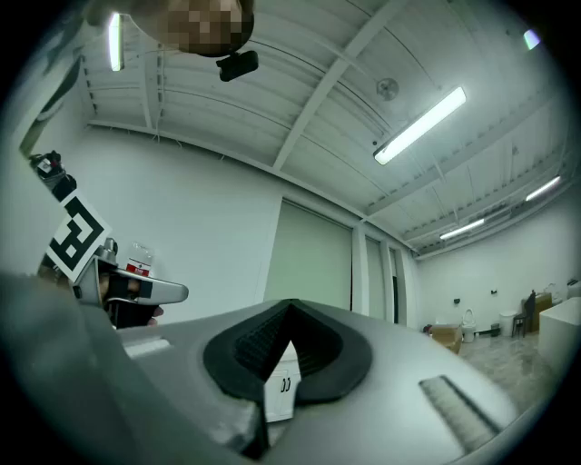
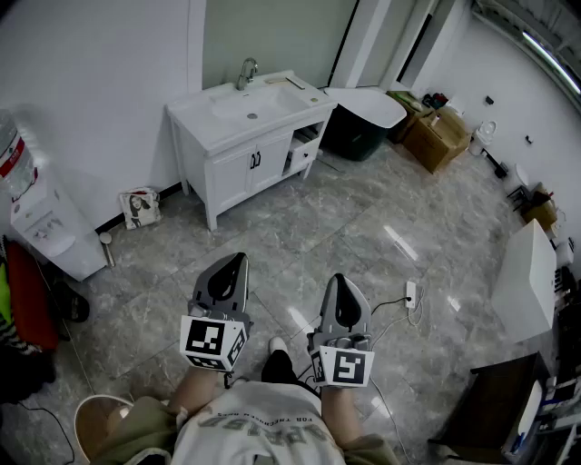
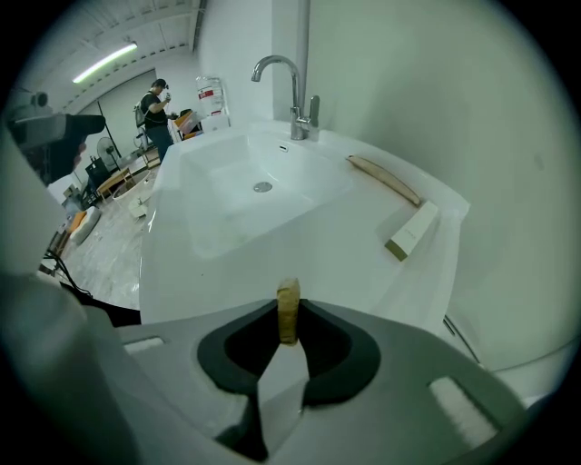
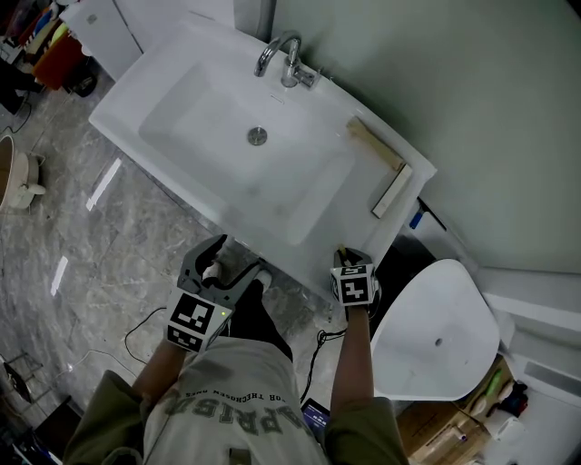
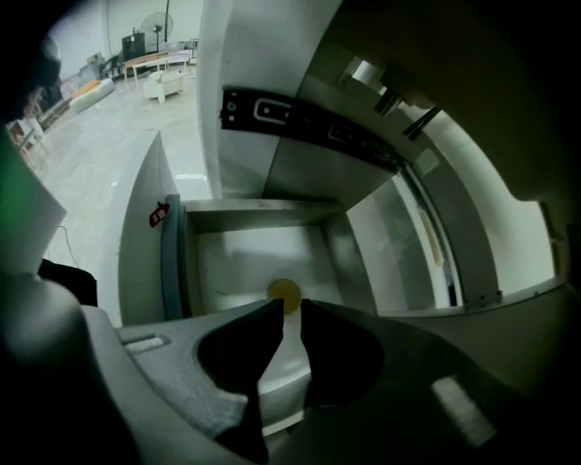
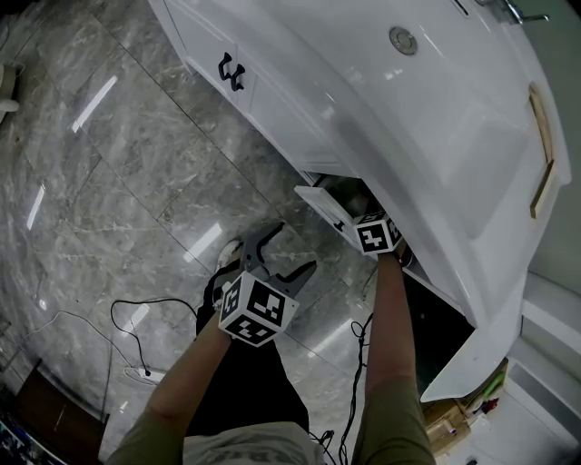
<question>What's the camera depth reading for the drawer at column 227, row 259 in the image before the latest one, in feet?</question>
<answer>~0.5 feet</answer>
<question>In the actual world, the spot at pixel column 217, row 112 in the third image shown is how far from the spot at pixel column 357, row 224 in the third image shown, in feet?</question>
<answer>~5.6 feet</answer>
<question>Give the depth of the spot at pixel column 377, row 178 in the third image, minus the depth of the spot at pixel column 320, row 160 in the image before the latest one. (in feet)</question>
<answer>0.5 feet</answer>
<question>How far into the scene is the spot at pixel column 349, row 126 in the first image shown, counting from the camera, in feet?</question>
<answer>~4.0 feet</answer>
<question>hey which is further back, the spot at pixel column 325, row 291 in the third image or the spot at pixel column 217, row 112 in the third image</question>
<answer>the spot at pixel column 217, row 112 in the third image</answer>
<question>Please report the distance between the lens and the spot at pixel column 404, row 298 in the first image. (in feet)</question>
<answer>~8.2 feet</answer>
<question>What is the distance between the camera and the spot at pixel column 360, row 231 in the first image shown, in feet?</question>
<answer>~7.8 feet</answer>
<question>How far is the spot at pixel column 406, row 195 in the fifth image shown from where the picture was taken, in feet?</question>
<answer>~1.1 feet</answer>
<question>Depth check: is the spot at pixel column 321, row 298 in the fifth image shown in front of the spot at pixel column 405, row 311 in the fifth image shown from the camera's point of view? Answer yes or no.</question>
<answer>yes</answer>
